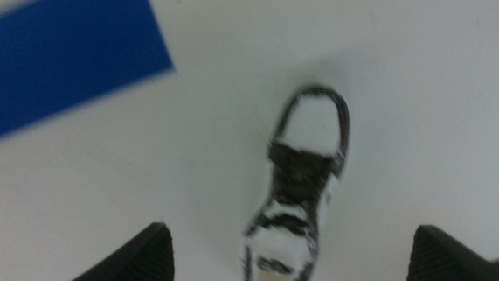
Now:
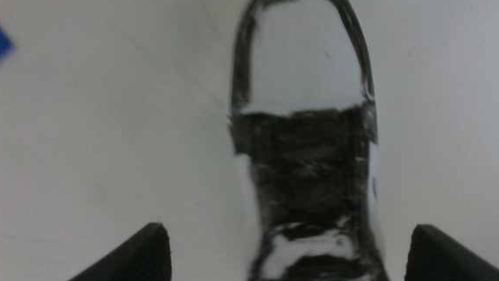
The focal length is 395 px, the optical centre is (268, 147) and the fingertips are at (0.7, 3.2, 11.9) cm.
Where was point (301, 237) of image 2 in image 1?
[284, 204]
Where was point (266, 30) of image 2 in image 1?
[302, 108]
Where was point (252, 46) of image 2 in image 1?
[292, 113]
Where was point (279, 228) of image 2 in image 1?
[276, 196]
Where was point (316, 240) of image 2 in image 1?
[291, 207]
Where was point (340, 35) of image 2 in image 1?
[334, 121]
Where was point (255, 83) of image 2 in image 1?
[288, 130]
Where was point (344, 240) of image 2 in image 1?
[303, 211]
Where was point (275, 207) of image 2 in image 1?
[277, 188]
